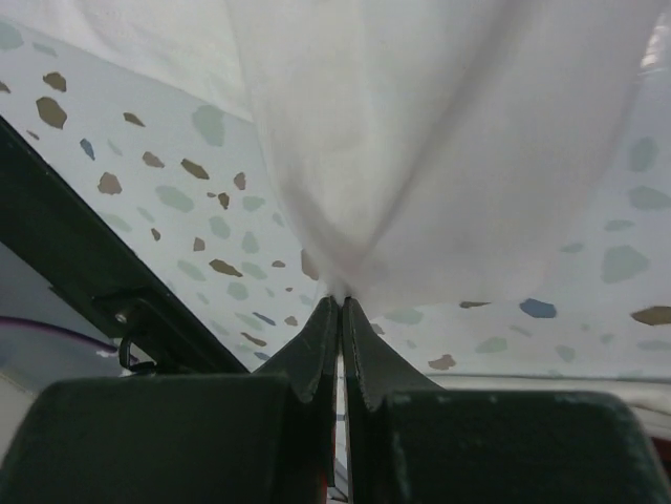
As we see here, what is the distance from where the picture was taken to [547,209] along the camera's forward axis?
146 mm

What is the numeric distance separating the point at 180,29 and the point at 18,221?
20.6cm

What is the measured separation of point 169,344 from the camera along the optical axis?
30.7 cm

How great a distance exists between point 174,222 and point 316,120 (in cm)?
11.4

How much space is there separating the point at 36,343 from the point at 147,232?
308 millimetres

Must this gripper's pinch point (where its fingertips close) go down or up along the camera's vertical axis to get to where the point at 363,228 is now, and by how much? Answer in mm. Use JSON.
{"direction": "up", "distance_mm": 30}

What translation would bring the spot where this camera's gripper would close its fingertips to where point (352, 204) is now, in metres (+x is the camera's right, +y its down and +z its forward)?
(0.005, -0.039, 0.013)

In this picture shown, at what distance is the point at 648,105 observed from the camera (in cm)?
11.4

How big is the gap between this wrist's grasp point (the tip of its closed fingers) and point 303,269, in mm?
70

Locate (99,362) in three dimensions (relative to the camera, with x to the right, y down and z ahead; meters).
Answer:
(-0.245, 0.104, 0.408)

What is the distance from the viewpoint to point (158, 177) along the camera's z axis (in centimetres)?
20.0

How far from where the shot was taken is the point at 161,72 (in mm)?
156

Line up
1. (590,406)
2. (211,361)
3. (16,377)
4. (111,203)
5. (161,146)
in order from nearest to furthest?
(590,406)
(161,146)
(111,203)
(211,361)
(16,377)

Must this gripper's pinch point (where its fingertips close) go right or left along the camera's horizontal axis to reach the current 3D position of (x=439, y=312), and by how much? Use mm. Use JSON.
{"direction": "right", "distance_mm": 49}

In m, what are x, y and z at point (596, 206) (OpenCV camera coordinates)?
(0.086, -0.018, 0.140)

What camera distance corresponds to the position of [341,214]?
0.17 meters

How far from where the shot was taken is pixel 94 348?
356 millimetres

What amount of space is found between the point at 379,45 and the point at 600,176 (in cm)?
8.2

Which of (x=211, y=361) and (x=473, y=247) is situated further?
(x=211, y=361)

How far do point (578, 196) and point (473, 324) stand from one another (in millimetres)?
86

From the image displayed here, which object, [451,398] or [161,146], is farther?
[161,146]

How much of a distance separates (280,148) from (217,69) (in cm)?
3.5

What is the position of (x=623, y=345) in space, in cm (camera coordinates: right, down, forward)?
(12.5, 3.9, 18.3)

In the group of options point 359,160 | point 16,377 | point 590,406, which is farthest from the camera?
point 16,377

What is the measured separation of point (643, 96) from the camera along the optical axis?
0.11 m

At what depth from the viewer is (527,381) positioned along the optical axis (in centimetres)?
22.3

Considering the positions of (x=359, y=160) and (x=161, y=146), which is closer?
(x=359, y=160)
